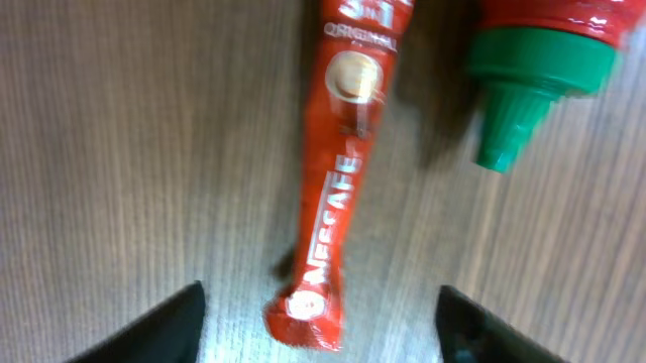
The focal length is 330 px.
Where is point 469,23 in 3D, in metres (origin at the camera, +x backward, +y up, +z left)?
(-0.124, 0.060, -0.057)

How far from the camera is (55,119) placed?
0.379 ft

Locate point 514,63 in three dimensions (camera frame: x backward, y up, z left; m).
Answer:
(-0.096, 0.035, -0.058)

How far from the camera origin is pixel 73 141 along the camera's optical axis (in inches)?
4.63

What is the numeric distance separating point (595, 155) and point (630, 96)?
0.090ft

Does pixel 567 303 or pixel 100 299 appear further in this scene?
pixel 567 303

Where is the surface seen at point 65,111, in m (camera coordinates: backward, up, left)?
(-0.115, 0.025, 0.091)

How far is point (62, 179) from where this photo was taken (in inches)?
4.72

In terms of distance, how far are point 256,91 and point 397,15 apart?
0.055 meters

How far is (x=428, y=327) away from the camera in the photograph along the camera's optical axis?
0.151 meters

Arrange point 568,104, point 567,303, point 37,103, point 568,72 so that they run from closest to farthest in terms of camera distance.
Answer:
point 568,72
point 37,103
point 568,104
point 567,303

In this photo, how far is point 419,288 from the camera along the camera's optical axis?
0.146 meters

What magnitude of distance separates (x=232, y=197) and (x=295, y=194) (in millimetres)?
24

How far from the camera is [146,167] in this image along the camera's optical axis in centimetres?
12.2

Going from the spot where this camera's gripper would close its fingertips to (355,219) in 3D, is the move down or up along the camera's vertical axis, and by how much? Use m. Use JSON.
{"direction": "up", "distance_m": 0.019}

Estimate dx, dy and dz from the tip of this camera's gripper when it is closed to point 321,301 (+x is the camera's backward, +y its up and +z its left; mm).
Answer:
(-31, -12, -1)

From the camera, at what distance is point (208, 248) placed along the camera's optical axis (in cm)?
13.2

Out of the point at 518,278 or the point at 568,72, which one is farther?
the point at 518,278

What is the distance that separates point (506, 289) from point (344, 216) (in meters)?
0.091

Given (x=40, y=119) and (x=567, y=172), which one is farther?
(x=567, y=172)

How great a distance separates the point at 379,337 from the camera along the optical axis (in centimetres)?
14.9

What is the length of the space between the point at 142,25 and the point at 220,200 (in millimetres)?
67

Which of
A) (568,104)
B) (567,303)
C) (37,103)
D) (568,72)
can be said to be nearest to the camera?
(568,72)

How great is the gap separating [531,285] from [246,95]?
0.153 metres

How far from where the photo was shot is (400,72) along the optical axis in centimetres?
12.5

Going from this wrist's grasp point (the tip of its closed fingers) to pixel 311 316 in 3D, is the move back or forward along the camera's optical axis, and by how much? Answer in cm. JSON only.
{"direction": "forward", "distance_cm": 3.2}

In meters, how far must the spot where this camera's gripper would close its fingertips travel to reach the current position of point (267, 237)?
0.045
